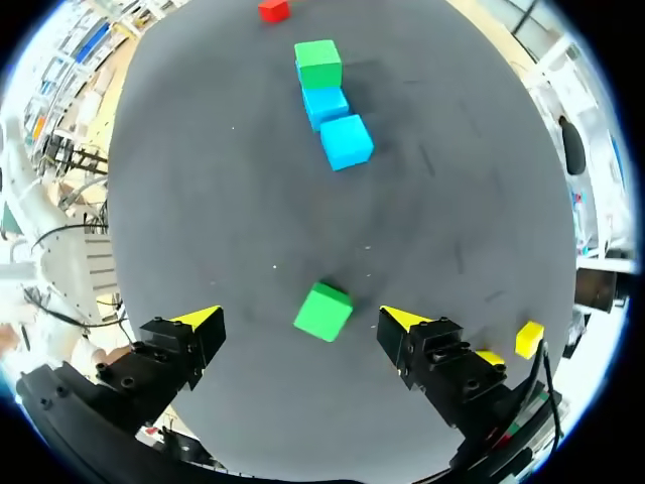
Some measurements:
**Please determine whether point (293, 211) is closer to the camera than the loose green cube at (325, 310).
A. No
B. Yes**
A. No

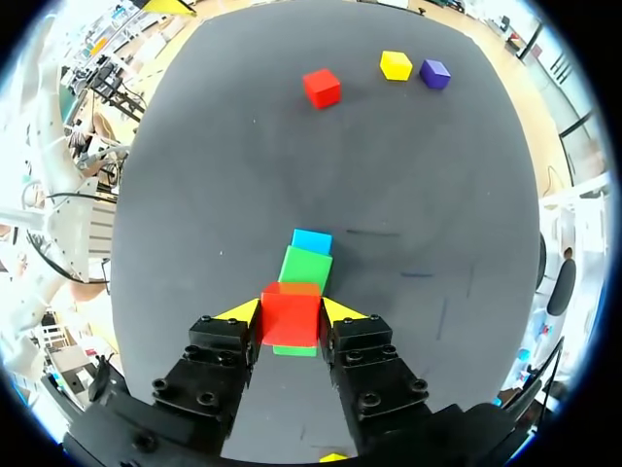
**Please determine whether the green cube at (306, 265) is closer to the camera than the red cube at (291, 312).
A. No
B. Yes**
A. No

